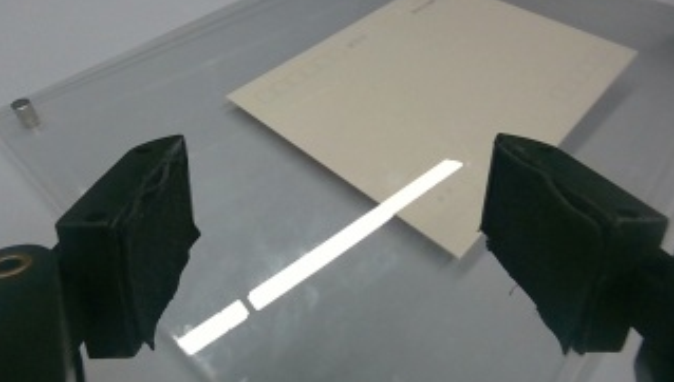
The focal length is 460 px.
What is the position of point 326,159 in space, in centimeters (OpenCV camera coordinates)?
(-0.5, -1.4, 20.8)

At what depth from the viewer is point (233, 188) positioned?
0.19 m

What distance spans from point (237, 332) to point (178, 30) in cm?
20.5

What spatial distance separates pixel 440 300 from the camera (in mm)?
163

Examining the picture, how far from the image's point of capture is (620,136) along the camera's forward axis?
24.2 centimetres

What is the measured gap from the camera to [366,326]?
0.502ft

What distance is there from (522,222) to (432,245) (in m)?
0.09

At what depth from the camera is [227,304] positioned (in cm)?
15.3

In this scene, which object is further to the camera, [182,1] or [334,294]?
[182,1]

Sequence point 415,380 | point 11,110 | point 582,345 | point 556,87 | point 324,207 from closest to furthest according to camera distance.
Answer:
point 582,345, point 415,380, point 324,207, point 11,110, point 556,87

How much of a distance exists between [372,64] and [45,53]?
185 millimetres

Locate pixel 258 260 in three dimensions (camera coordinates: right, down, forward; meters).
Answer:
(-0.029, 0.025, 0.166)

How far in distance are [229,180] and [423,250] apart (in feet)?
0.28

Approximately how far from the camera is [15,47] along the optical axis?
0.25 m

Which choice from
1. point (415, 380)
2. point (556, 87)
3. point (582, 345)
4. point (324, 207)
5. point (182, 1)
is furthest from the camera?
point (182, 1)

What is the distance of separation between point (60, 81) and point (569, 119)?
0.27 m

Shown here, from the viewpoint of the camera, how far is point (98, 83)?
0.757 feet

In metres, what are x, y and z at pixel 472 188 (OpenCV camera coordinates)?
(0.059, -0.001, 0.204)

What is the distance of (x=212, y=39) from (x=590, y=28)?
0.852 feet

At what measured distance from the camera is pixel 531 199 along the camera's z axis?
90mm

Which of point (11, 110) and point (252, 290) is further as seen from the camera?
point (11, 110)

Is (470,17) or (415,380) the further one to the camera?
(470,17)

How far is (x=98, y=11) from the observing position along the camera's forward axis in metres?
0.28
